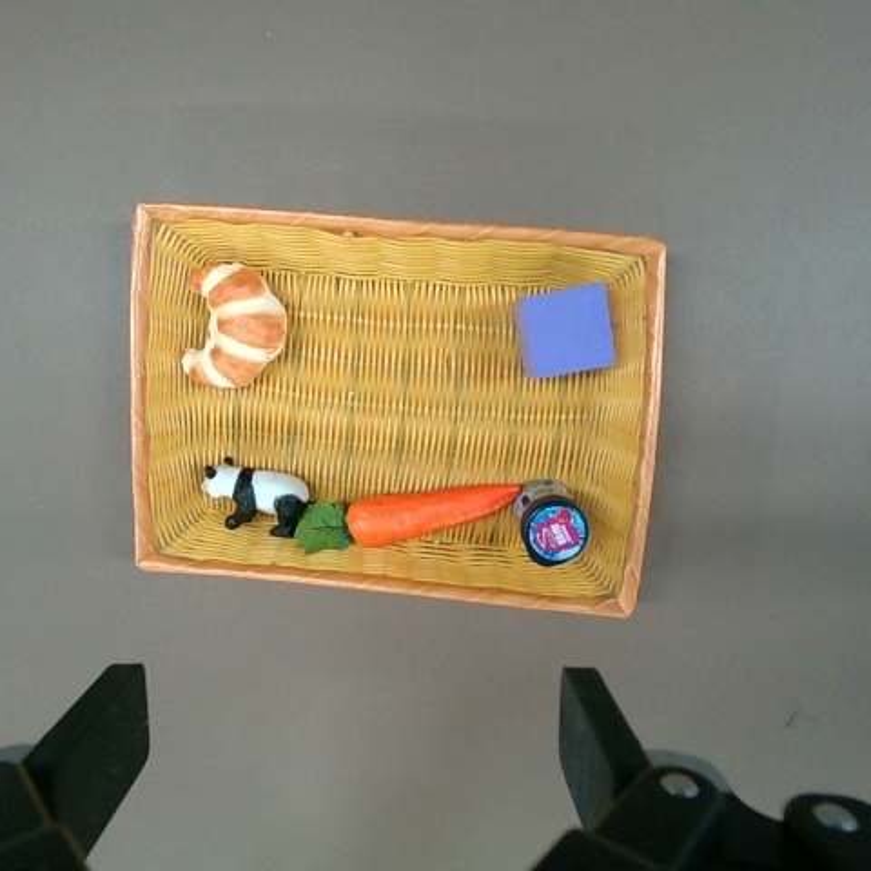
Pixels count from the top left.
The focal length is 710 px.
<question>State whether the basket near (398, 391) appears left or right of the gripper.</question>
<answer>right</answer>
<question>Which vertical way does the arm shift, in its camera's picture, to aim straight at the basket near (398, 391)?</question>
<answer>up</answer>
<question>What distance separates the basket near (398, 391) from the camera? No need to be exact. Don't use digits.</question>
<answer>five hundred eighty-four millimetres</answer>
